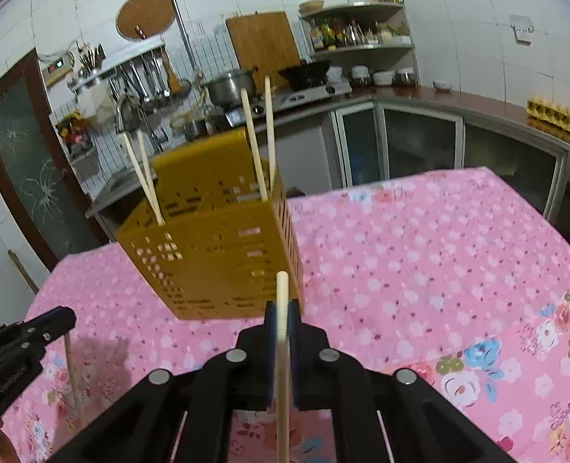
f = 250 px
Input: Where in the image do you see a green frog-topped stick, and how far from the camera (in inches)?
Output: No green frog-topped stick in this image.
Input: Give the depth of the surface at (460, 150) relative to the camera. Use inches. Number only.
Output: 34.6
